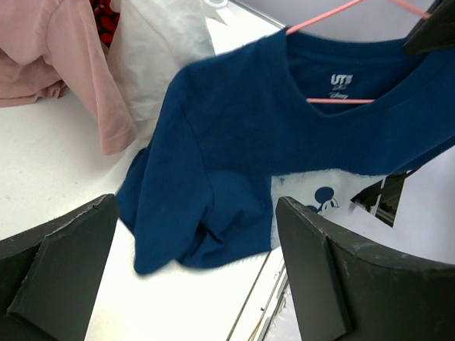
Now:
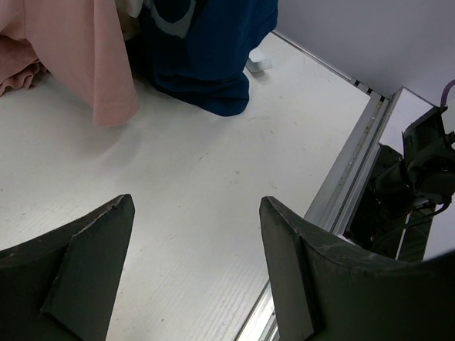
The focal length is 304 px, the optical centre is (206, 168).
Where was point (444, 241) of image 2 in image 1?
[415, 186]
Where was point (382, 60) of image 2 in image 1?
[363, 36]
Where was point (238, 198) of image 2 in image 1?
hidden
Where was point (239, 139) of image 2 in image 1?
hidden
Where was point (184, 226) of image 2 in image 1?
hidden
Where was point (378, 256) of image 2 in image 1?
on the gripper
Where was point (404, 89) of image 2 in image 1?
hidden
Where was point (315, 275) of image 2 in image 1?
on the gripper
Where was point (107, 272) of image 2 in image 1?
on the gripper
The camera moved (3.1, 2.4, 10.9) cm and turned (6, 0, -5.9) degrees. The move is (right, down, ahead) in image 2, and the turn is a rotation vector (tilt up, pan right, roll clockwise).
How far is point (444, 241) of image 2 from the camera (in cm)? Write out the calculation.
Match in image 1: (415, 186)
Lens distortion: small
Corrected for the turn = (415, 186) rotated by (-6, 0, 5.9) degrees = (414, 240)
Disparity in x = 414 − 444 = -30 px
Pixels from centre = 414 − 206 = 208 px
Depth = (focal length × move right − pixels from centre × move ahead) / disparity = (304 × 3.1 − 208 × 10.9) / (-30) = (942.4 − 2267.2) / (-30) = -1324.8 / (-30) = 44.2 cm
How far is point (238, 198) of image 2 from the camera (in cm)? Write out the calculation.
Match in image 1: hidden, so can't triangulate
Depth ≈ 39.1 cm
